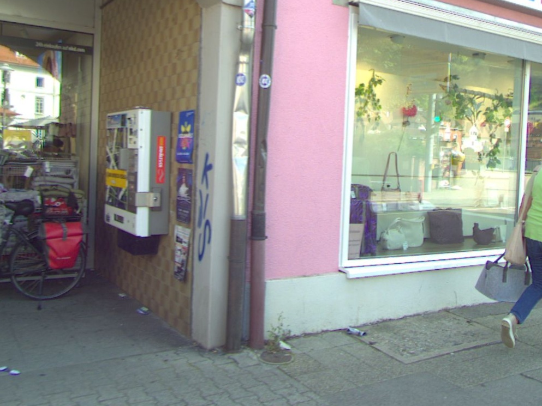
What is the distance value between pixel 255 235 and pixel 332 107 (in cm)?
125

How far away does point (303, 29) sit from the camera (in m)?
4.27

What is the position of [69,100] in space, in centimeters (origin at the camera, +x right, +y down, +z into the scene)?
(-282, -139, 732)

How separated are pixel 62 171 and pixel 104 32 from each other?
5.33 feet

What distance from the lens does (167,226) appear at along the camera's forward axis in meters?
4.44

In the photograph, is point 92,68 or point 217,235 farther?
point 92,68

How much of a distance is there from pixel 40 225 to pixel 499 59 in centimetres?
493

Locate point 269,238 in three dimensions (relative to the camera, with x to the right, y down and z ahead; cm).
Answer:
(-2, 27, 424)

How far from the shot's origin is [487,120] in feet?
20.9

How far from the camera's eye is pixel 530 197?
4215mm

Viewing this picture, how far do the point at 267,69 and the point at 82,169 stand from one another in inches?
141

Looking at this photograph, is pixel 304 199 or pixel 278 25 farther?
pixel 304 199

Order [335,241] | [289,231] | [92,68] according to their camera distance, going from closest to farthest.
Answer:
[289,231], [335,241], [92,68]

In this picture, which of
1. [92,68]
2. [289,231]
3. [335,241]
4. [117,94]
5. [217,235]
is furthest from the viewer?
[92,68]

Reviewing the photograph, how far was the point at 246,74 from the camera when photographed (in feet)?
13.0

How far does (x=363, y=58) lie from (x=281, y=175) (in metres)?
2.42

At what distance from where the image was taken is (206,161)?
3.90 m

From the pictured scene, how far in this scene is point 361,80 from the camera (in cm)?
592

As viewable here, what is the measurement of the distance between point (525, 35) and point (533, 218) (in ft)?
7.91

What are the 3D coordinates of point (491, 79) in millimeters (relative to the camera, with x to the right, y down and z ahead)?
(2962, -1600, 7306)

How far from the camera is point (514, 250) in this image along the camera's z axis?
436cm

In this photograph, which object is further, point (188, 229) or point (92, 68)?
point (92, 68)

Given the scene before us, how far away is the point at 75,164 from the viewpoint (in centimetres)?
679
